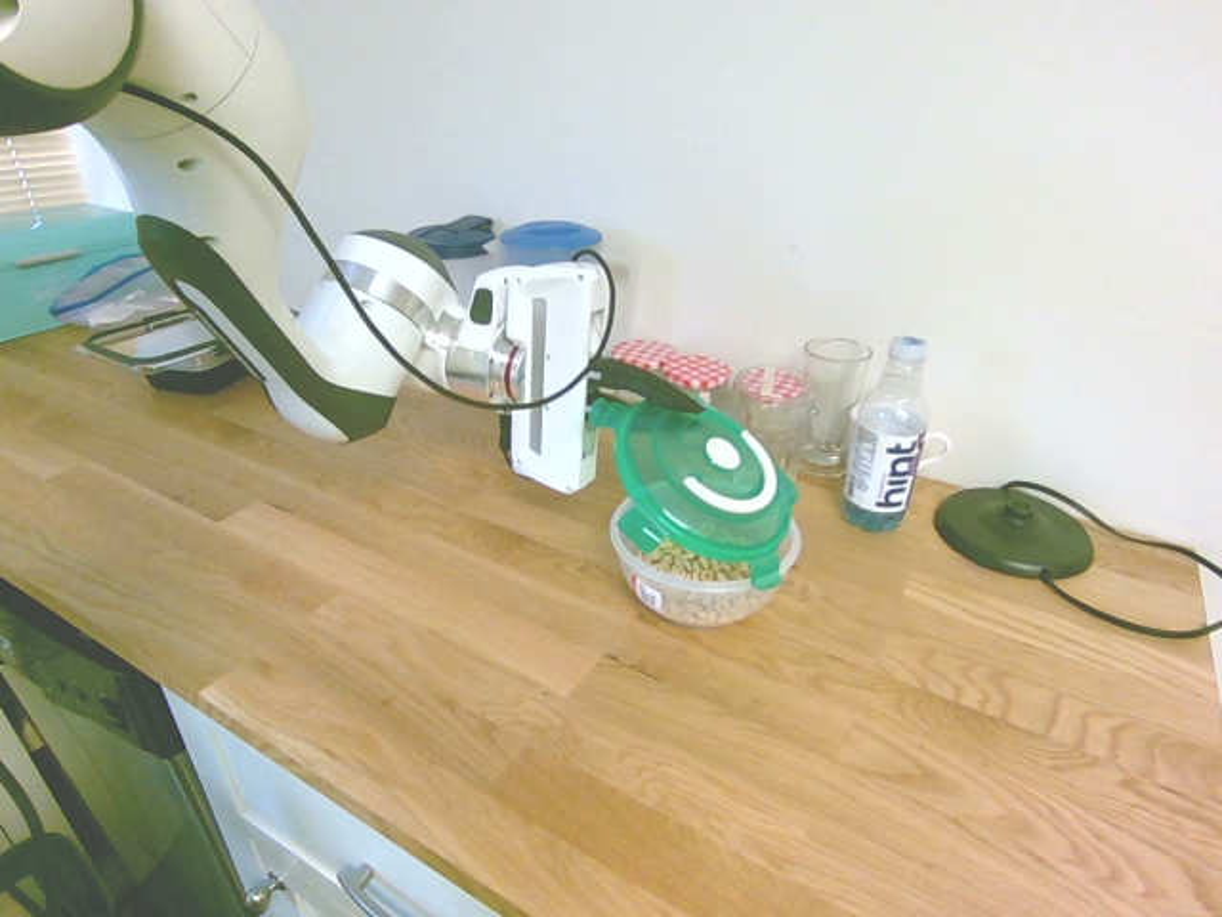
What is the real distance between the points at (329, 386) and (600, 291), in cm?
22.6
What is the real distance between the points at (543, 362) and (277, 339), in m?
0.22
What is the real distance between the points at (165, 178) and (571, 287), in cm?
28.8
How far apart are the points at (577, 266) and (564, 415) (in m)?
0.13
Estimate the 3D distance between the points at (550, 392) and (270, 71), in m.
0.32
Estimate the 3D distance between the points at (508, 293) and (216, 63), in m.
0.28
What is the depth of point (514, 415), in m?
0.67
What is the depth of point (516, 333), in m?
0.63
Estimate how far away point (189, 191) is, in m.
0.40
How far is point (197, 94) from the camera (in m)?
0.36
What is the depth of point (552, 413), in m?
0.65
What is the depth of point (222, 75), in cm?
36.7
